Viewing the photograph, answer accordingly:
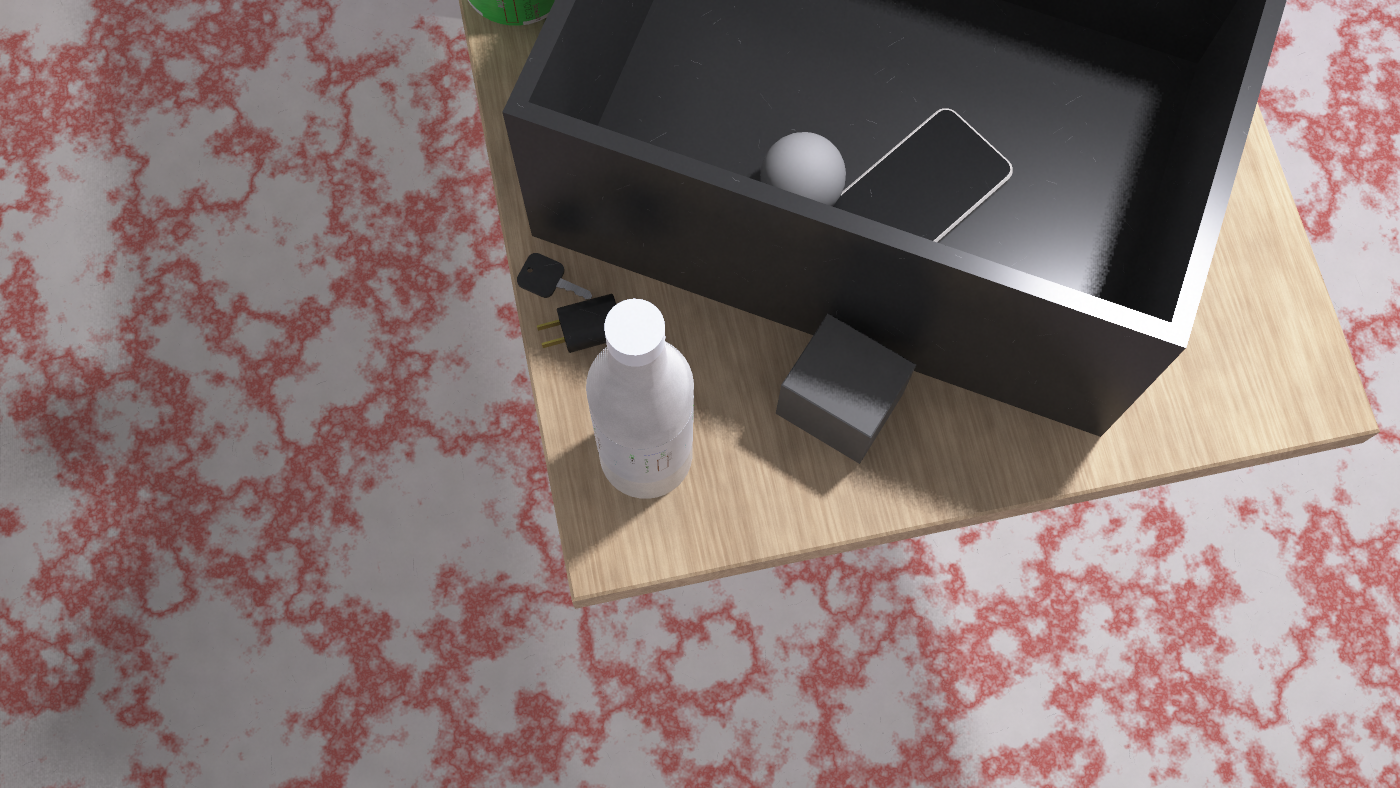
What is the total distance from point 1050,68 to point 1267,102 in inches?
45.35

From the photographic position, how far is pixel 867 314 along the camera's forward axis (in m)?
0.907

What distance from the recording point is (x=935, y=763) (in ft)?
5.749

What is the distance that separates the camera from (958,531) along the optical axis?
72.47 inches

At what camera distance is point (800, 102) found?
1022mm

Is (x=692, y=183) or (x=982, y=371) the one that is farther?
(x=982, y=371)

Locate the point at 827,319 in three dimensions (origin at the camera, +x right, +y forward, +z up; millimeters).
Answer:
(79, 911, 46)

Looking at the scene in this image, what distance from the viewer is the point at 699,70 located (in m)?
1.029

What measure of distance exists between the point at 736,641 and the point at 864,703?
0.563 ft

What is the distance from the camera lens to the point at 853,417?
35.08 inches

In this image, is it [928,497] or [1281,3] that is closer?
[1281,3]

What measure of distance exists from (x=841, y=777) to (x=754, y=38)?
39.79 inches

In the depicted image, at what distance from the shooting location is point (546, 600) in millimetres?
1808

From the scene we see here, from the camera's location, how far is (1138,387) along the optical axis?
86.0 cm

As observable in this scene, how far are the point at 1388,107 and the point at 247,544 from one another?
164.2 centimetres

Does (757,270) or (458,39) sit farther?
(458,39)

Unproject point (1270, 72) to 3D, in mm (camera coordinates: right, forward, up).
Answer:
(798, 2049, 450)
